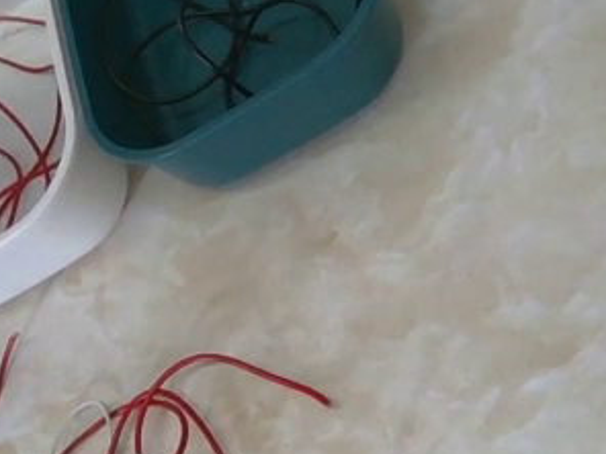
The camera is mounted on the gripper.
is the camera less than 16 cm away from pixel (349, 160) No
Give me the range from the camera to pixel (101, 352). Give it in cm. 42.2 cm
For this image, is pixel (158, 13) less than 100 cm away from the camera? Yes
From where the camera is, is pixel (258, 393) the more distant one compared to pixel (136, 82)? No
